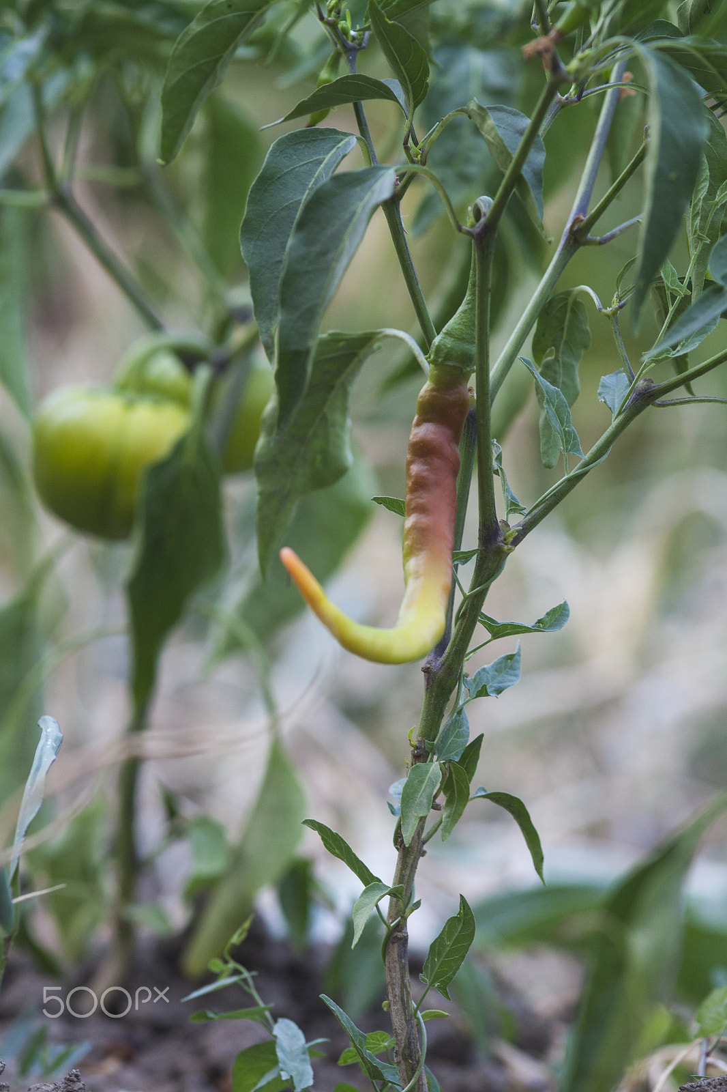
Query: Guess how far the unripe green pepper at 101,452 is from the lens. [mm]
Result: 532 millimeters
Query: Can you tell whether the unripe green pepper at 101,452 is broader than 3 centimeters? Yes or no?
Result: yes
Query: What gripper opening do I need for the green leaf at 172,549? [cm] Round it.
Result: 4 centimeters
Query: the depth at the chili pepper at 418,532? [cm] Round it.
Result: 30 centimeters
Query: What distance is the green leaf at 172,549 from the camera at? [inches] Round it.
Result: 20 inches
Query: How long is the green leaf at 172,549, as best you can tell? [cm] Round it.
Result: 12 centimeters
